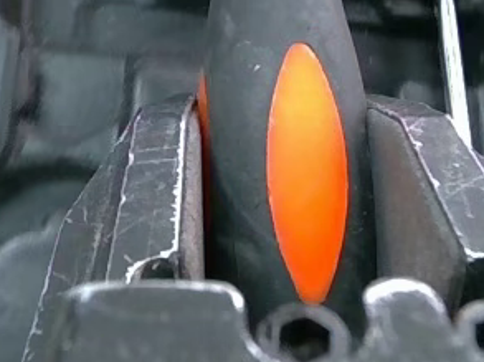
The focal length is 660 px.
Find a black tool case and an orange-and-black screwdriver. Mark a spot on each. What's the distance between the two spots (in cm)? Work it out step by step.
Black tool case: at (28, 20), depth ≈ 13.7 cm
Orange-and-black screwdriver: at (281, 90), depth ≈ 8.4 cm
Gap across the image ≈ 5.1 cm
Depth gap = 13.7 - 8.4 = 5.3 cm
Total distance = sqrt(gap across the image^2 + depth gap^2) = sqrt(5.1^2 + 5.3^2) = 7.4 cm
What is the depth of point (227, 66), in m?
0.086
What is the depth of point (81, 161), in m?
0.126
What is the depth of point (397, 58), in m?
0.150
